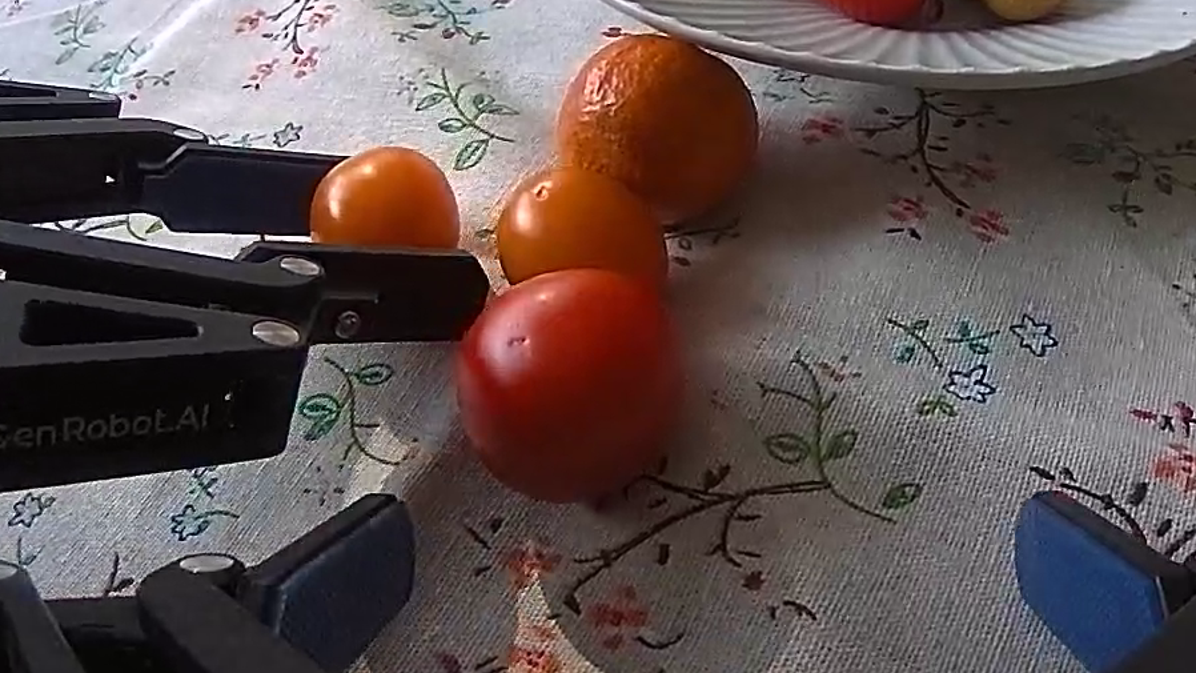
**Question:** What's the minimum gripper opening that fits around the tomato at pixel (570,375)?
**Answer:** Approximately 3.7 centimetres

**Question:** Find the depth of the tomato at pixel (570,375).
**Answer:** Approximately 14.9 centimetres

